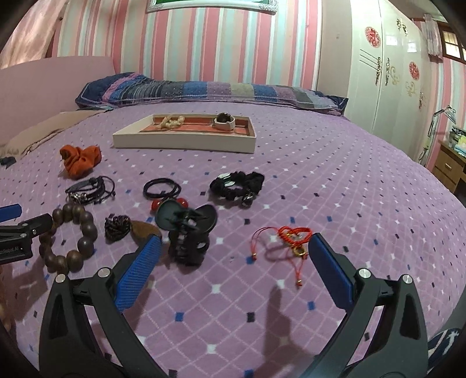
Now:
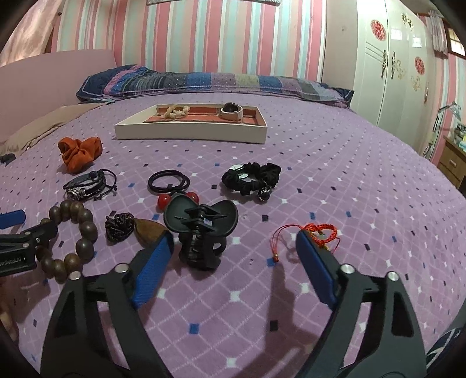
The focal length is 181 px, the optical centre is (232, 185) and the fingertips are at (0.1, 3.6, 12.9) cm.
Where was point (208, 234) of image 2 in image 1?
[191, 232]
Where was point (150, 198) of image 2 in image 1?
[145, 203]
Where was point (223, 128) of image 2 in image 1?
[214, 138]
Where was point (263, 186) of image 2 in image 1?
[246, 193]
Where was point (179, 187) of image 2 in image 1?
[171, 193]
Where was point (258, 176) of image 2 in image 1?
[243, 183]
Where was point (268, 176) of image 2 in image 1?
[251, 184]
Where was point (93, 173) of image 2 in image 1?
[93, 179]
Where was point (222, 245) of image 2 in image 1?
[206, 245]
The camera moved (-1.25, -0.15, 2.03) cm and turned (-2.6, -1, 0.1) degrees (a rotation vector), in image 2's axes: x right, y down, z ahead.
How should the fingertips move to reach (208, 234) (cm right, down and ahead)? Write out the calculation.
In image 1: (191, 232)
Lens distortion: too large to triangulate
Depth ≈ 10.8 cm
Right of the camera = (x - centre x) · depth / focal length = (208 - 232) · 10.8 / 181 = -1.4 cm
Down from the camera = (y - centre y) · depth / focal length = (234 - 185) · 10.8 / 181 = 2.9 cm
Offset = (right, down, depth) - fingertips = (-1.4, 2.9, 10.8) - (0.1, 3.6, 12.9) = (-1.5, -0.7, -2.1) cm
Would closing now pinch that exact spot? maybe
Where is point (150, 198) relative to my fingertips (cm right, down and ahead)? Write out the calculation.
In image 1: (145, 203)
Lens distortion: small
Without the rotation = (145, 203) rotated by (2.6, 1, -0.1) degrees = (149, 195)
Disparity in y = 195 - 198 = -3 px, too small to triangulate
Depth ≈ 18.8 cm
Right of the camera ≈ -9.2 cm
Down from the camera ≈ 1.5 cm
Offset = (right, down, depth) - fingertips = (-9.2, 1.5, 18.8) - (0.1, 3.6, 12.9) = (-9.3, -2.1, 5.9) cm
Would closing now pinch that exact spot? no
